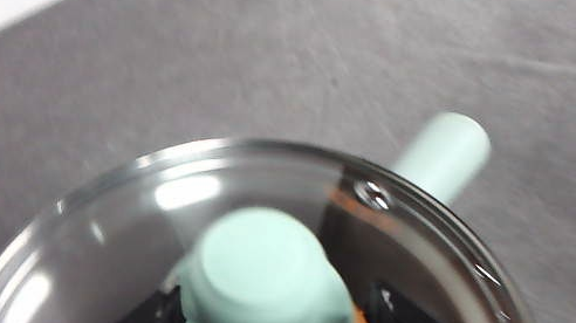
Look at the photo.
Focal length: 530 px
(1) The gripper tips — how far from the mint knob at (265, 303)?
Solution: That's about 1.0 inches.
